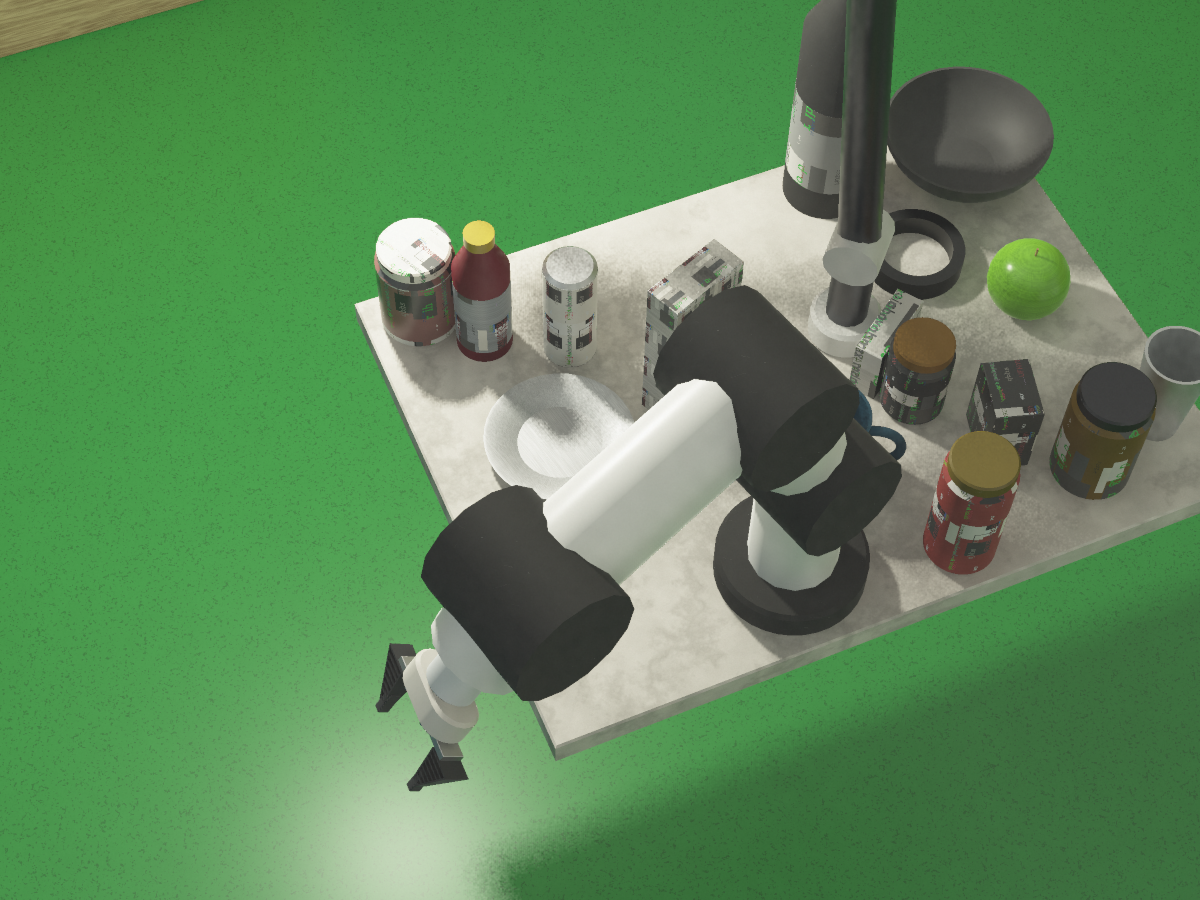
- Is the spot at (436,262) farther from the camera than the spot at (34,891)?
- no
- which is nearer, the spot at (913,437) or the spot at (933,50)
- In the depth comparison of the spot at (913,437) and the spot at (933,50), the closer one is the spot at (913,437).
- If I'm looking through this camera, how far away is the spot at (932,281)?
- The spot at (932,281) lies at roughly 2.08 meters from the camera.
